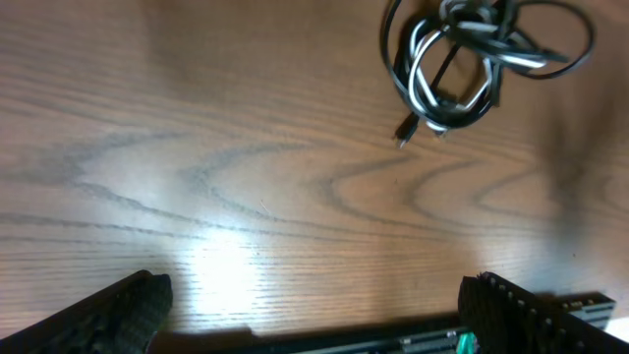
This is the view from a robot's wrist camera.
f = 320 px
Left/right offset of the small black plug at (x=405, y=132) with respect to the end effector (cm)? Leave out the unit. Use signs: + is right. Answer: 8.7
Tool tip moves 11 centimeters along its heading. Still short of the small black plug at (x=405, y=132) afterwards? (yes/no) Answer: Yes.
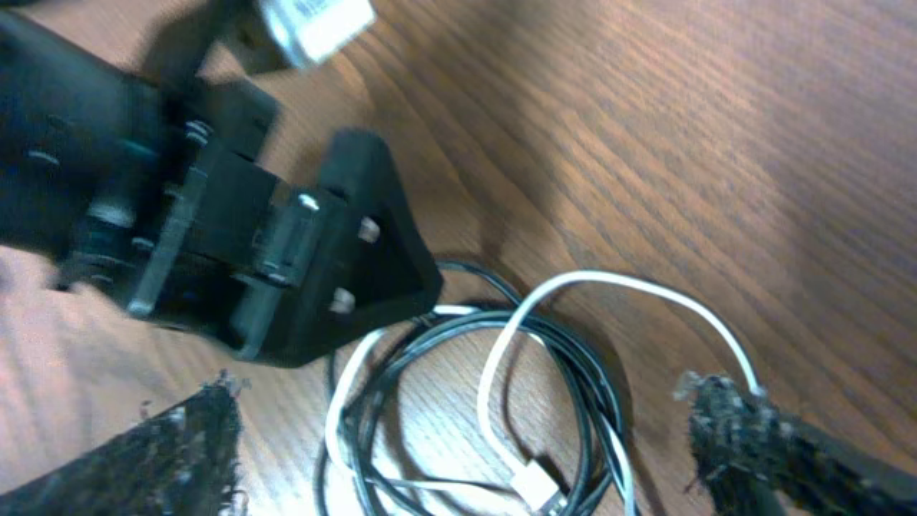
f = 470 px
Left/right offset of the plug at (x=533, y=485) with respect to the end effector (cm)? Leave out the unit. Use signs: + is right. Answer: 3.3
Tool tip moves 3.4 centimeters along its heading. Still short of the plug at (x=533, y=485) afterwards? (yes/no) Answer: Yes.
